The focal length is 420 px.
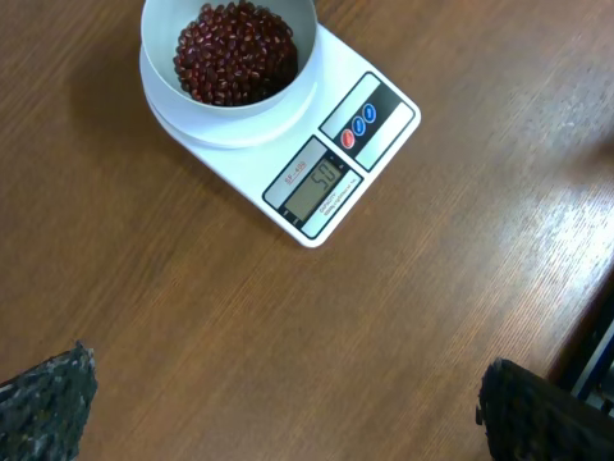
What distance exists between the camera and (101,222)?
0.342 metres

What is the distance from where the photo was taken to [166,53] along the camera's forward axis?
30.3 cm

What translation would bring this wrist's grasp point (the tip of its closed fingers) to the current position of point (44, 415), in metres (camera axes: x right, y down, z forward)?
(-0.045, 0.000, -0.020)

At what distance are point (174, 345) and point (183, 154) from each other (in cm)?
16.0

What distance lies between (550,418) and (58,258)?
36.2cm

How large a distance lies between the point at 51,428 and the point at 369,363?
0.954 ft

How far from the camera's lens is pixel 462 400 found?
0.344m

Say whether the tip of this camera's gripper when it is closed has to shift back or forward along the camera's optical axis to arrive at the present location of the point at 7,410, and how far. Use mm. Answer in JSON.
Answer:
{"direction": "back", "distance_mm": 30}

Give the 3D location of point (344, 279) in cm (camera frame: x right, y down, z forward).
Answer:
(3.1, 4.1, 34.9)

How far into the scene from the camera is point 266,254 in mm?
348

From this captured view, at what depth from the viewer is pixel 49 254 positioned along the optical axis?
13.24 inches

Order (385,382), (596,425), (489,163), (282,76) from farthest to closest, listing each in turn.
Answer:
(489,163) → (385,382) → (282,76) → (596,425)

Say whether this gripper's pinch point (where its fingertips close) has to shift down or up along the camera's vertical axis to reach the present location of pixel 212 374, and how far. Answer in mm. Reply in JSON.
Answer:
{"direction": "down", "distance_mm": 82}

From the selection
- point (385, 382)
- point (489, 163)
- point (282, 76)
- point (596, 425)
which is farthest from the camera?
point (489, 163)

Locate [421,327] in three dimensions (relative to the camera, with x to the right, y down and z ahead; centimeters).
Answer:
(9.5, 8.1, 34.9)

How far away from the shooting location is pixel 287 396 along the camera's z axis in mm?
334

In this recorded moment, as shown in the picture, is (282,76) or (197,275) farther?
(197,275)

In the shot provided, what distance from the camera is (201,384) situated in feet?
1.085

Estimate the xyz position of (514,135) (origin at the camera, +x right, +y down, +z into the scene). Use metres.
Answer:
(0.186, -0.085, 0.376)

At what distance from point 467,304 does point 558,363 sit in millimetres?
91

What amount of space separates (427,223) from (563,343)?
0.502 feet

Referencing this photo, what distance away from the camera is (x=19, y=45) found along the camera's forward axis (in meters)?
0.358

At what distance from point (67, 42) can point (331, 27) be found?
0.778ft

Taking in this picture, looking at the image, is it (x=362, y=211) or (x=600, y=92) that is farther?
(x=600, y=92)

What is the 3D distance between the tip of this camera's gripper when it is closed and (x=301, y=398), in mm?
260

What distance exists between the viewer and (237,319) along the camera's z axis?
0.339m
